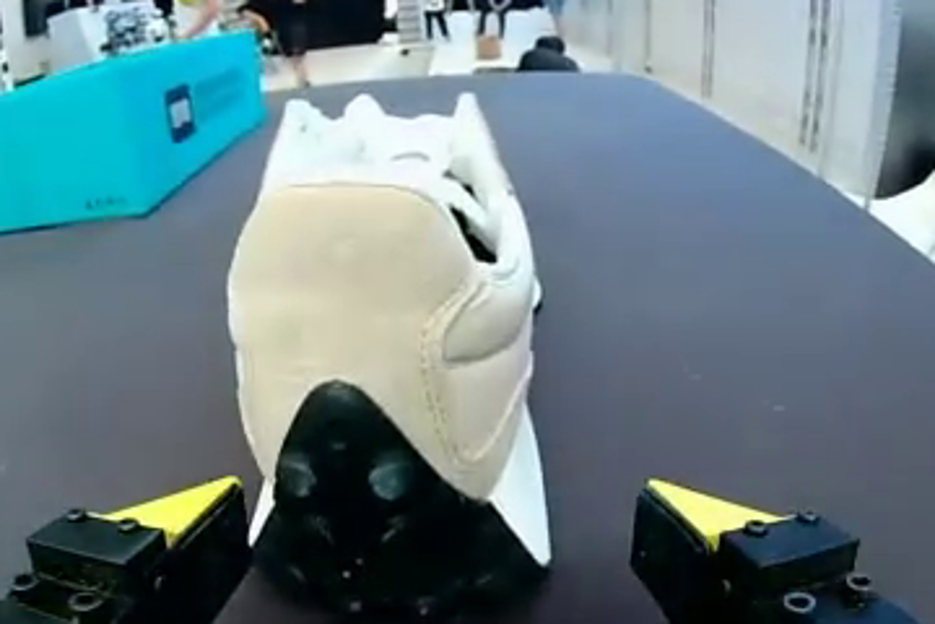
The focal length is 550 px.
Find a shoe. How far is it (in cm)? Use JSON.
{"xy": [385, 279], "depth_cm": 11.4}
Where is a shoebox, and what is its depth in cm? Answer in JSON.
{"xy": [102, 139], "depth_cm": 40.2}
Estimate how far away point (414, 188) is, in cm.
11.1
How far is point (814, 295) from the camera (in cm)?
27.4
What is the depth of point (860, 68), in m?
1.609
